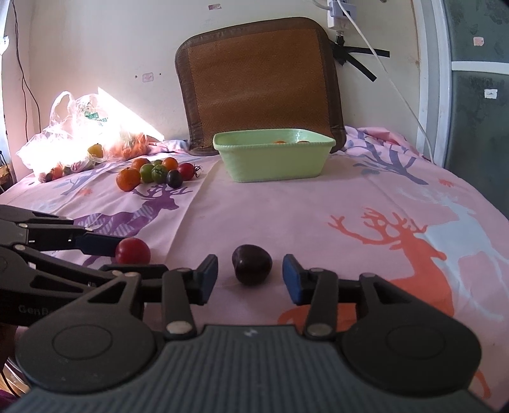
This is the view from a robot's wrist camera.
If a flashlight at the red tomato at pixel x=133, y=251 were aimed straight at the dark purple tomato at pixel x=252, y=264, which way across the photo would its beam point, right or left? Right.
If the hand sits mid-frame, which side of it, left or right, has less room to spare because of the red tomato at pixel x=133, y=251? Left.
